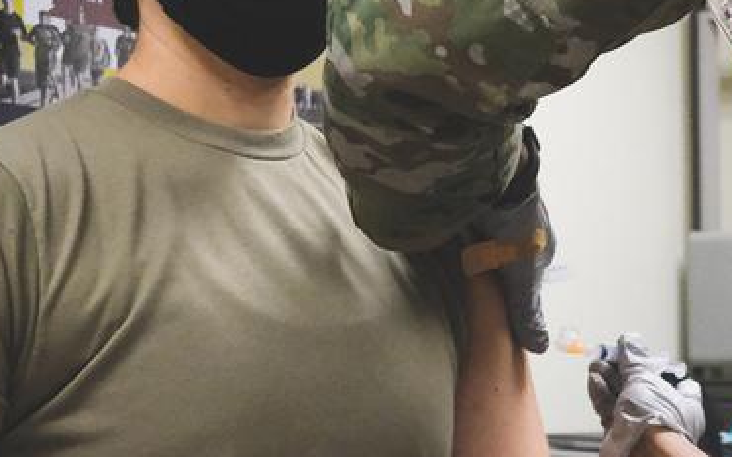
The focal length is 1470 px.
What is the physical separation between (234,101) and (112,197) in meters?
0.20

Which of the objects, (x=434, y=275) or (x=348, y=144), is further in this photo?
(x=434, y=275)

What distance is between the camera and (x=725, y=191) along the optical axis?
391 centimetres

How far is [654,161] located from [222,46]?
244 centimetres

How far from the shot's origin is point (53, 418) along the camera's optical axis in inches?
48.0

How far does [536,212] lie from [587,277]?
2058mm

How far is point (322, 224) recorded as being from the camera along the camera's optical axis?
141 cm

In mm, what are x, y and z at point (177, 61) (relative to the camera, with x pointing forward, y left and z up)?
(1428, 179, 160)

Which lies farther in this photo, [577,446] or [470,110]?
[577,446]

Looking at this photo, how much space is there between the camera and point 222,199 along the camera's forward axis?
4.44 feet

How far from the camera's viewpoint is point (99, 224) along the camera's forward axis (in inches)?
50.2

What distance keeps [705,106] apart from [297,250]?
2643mm

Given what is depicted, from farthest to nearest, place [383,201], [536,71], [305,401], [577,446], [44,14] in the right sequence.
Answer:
[577,446], [44,14], [305,401], [383,201], [536,71]

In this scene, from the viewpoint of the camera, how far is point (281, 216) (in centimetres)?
138

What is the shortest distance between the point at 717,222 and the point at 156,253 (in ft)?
9.14

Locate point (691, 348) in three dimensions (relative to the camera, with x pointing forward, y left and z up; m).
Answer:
(3.55, -0.79, -0.29)

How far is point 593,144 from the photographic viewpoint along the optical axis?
3460 millimetres

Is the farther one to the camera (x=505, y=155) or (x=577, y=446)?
(x=577, y=446)

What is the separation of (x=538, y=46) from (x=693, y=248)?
111 inches

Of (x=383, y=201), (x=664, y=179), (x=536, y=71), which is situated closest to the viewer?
(x=536, y=71)

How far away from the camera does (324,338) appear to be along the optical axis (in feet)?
4.30

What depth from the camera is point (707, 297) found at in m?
3.53

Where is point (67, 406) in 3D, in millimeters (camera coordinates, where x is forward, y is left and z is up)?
(1221, 240, -144)
